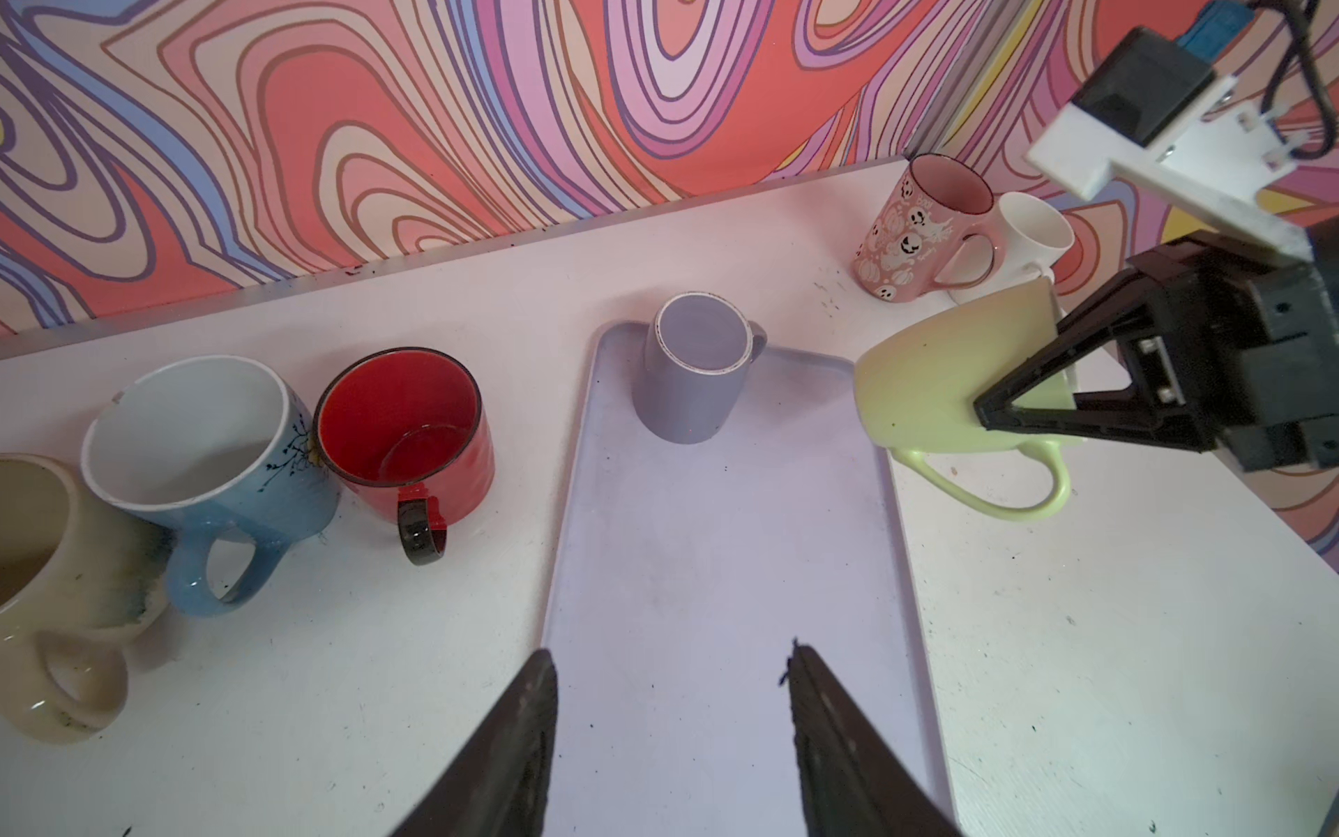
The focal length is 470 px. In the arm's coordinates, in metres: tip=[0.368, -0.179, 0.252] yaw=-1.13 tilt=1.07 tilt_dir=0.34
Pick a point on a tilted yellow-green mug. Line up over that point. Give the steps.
Tilted yellow-green mug: at (934, 392)
Spot straight below the gripper: (600, 729)
Offset right in the image ≈ 0.161 m
Offset up in the image ≈ 0.140 m
Image right, in the arm's axes = (cos(yaw), sin(yaw)) = (cos(-1.13), sin(-1.13)) = (0.427, -0.904)
Image up, in the arm's axes = (-sin(yaw), cos(yaw)) = (0.904, 0.427)
Move = offset right × image right + offset up × image up = 0.161 × (0.427, -0.904) + 0.140 × (0.904, 0.427) = (0.195, -0.086) m
Goal = tip + move = (0.368, -0.179) + (0.195, -0.086) = (0.563, -0.265) m
Length of the move = √(0.195² + (-0.086)²) = 0.213 m
Lined up before moving (within 0.02 m)? 0.213 ≥ 0.02, so no
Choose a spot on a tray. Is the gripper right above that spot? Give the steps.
Tray: at (724, 579)
Spot straight below the gripper: (600, 729)
Offset right in the image ≈ 0.084 m
Offset up in the image ≈ 0.087 m
Image right, in the arm's axes = (cos(yaw), sin(yaw)) = (cos(-1.13), sin(-1.13)) = (0.427, -0.904)
Image up, in the arm's axes = (-sin(yaw), cos(yaw)) = (0.904, 0.427)
Move = offset right × image right + offset up × image up = 0.084 × (0.427, -0.904) + 0.087 × (0.904, 0.427) = (0.115, -0.039) m
Goal = tip + move = (0.368, -0.179) + (0.115, -0.039) = (0.483, -0.218) m
Length of the move = √(0.115² + (-0.039)²) = 0.121 m
Lined up (within 0.02 m)? 0.121 ≥ 0.02, so no
